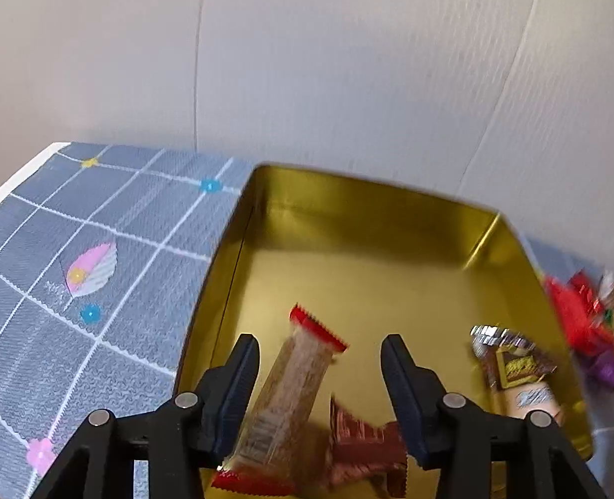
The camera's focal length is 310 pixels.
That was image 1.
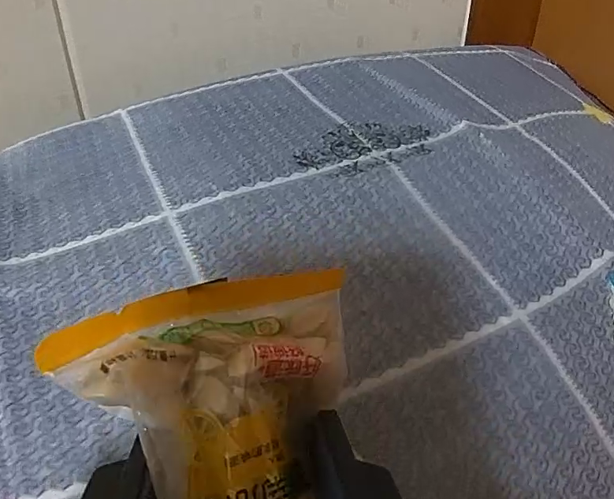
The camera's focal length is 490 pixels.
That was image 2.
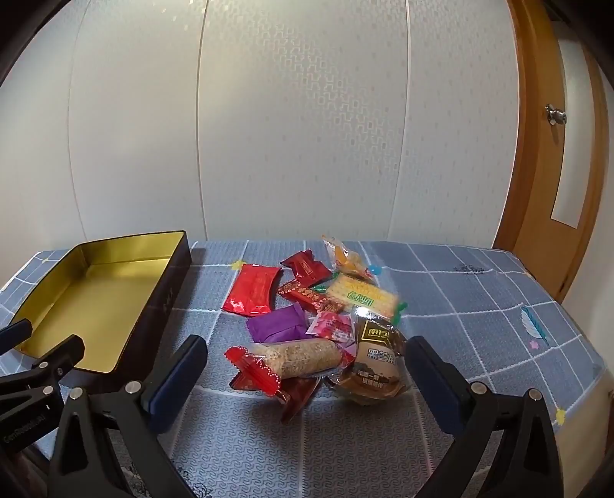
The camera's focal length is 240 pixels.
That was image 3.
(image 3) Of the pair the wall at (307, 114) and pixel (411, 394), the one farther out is the wall at (307, 114).
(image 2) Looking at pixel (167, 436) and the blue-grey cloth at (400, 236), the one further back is the blue-grey cloth at (400, 236).
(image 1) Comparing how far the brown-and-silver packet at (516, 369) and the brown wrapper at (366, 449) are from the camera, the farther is the brown-and-silver packet.
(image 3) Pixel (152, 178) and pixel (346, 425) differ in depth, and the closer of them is pixel (346, 425).
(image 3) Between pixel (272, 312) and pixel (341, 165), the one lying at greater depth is pixel (341, 165).
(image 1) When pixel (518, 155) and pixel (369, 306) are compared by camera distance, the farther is pixel (518, 155).
